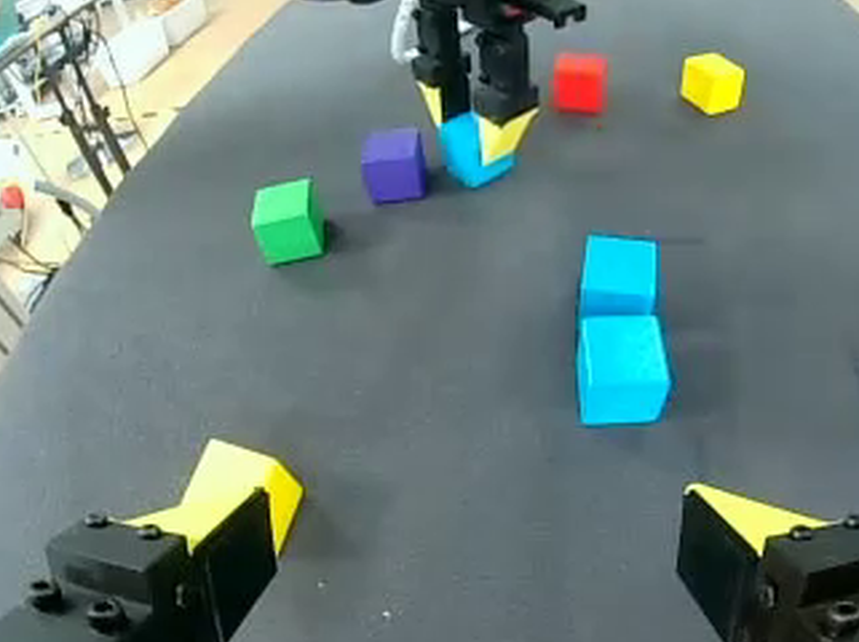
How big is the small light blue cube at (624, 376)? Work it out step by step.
Real span ≈ 4.0 cm
Edge pixels: (624, 316), (624, 423)
Span in the image = 423 - 316 = 107 px
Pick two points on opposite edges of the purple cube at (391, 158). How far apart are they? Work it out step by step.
Real span ≈ 3.7 cm
Edge pixels: (387, 133), (398, 199)
Span in the image = √((398 - 387)² + (199 - 133)²) = 67 px
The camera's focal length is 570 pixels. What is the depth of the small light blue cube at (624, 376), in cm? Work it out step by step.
Distance from the camera = focal length × real span / span in the image = 570 × 4.0 / 107 = 21.3 cm
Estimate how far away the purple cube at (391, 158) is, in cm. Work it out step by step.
Distance from the camera = focal length × real span / span in the image = 570 × 3.7 / 67 = 31.5 cm
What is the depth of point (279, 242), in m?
0.271
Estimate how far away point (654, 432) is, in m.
0.209
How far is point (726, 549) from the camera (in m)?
0.081
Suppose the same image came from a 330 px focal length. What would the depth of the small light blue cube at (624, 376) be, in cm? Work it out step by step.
Distance from the camera = focal length × real span / span in the image = 330 × 4.0 / 107 = 12.3 cm
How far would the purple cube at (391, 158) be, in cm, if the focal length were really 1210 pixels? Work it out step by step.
Distance from the camera = focal length × real span / span in the image = 1210 × 3.7 / 67 = 66.8 cm
